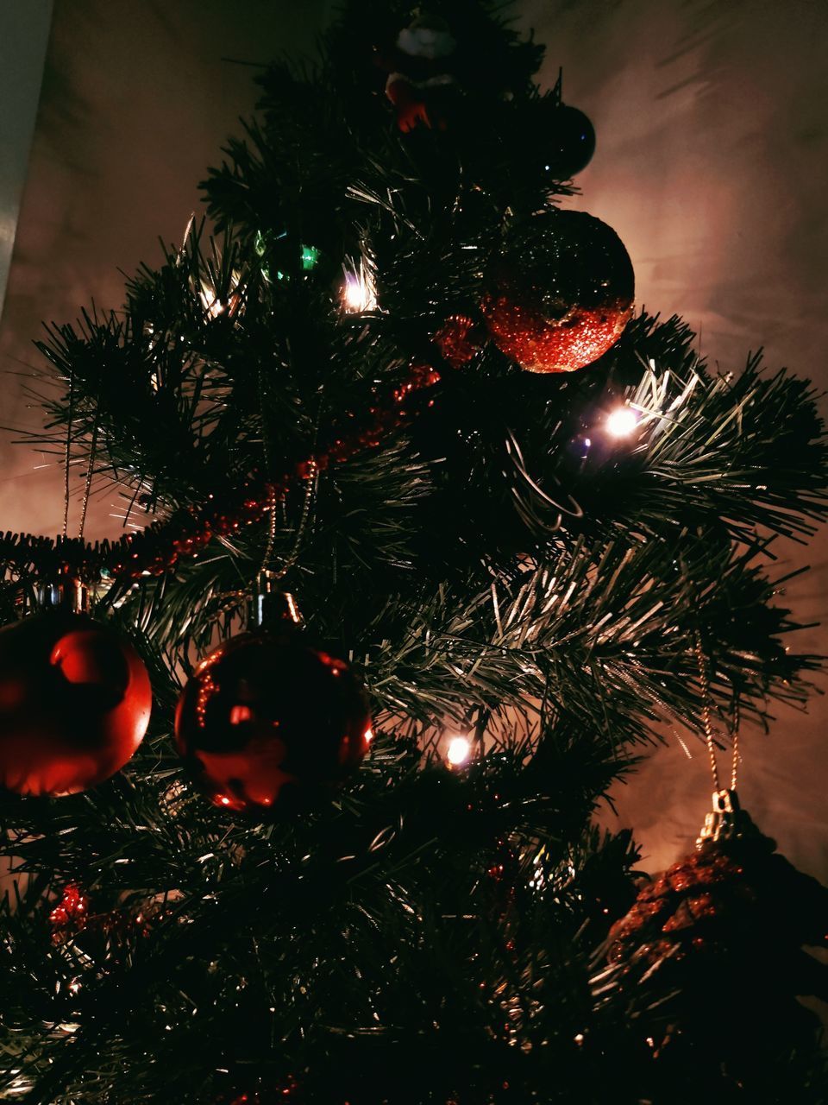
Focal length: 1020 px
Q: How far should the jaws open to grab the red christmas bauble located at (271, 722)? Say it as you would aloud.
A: six centimetres
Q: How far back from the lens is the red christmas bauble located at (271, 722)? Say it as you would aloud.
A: thirty centimetres
